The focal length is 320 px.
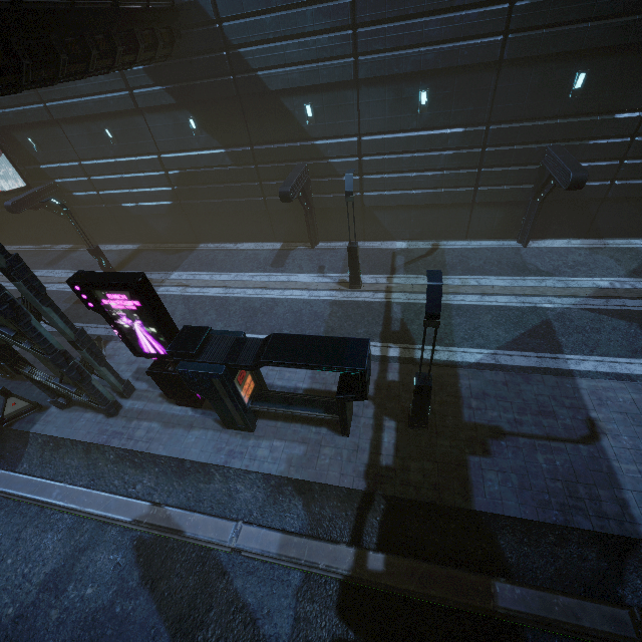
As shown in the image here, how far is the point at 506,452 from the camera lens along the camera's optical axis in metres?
9.91

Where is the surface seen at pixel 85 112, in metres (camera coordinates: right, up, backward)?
(-13.41, 11.86, -18.30)

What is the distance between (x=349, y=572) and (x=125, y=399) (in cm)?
1073

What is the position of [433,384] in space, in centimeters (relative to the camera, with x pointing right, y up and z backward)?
(423, -239, -1203)

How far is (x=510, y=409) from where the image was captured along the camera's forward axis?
1092 centimetres

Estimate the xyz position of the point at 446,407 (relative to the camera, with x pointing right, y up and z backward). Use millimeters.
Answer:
(4421, -3047, -11273)

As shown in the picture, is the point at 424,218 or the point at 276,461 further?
the point at 424,218

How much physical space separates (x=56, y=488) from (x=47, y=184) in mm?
20294

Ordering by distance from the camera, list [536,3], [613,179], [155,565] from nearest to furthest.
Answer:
[155,565] < [536,3] < [613,179]

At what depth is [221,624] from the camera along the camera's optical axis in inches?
342

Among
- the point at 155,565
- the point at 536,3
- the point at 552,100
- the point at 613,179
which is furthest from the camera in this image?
the point at 613,179

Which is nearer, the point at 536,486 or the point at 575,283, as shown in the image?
the point at 536,486

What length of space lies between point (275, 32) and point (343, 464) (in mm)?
17936

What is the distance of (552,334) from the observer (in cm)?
1302

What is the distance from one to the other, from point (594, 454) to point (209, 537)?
11.7 metres

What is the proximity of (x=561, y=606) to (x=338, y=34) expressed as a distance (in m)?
20.6

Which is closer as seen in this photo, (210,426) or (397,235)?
(210,426)

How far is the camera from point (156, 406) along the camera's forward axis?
42.5 ft

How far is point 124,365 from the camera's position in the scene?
14938 mm

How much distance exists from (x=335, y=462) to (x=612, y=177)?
18.2 m

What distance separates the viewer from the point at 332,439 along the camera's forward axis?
11.0m

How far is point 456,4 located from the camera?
12406 millimetres

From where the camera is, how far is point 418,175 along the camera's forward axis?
55.4ft
